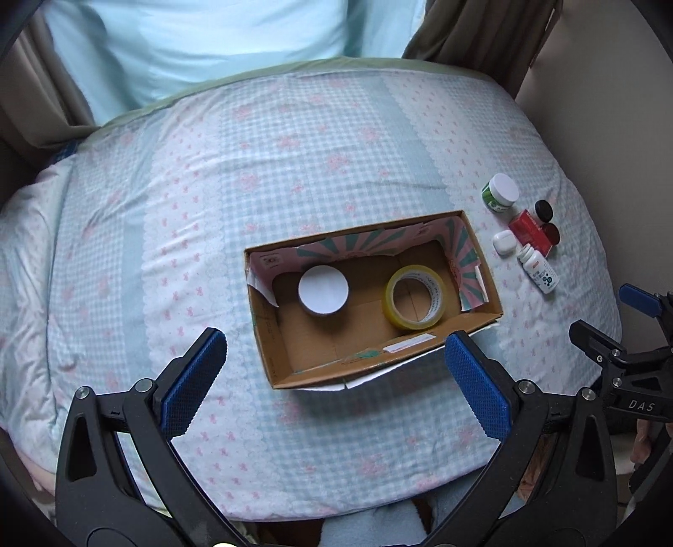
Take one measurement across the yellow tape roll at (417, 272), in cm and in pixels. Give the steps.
True span ≈ 9.5 cm
Edge pixels: (414, 265), (414, 330)
Span in pixels = 330 - 265 = 65 px
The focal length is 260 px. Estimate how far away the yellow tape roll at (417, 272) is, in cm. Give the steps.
Depth = focal length * true span / span in pixels = 260 * 9.5 / 65 = 38.0 cm
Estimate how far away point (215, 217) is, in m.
0.424
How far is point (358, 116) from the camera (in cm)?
51.6
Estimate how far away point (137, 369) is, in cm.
32.5
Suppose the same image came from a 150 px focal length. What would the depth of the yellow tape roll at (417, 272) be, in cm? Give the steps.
Depth = focal length * true span / span in pixels = 150 * 9.5 / 65 = 21.9 cm
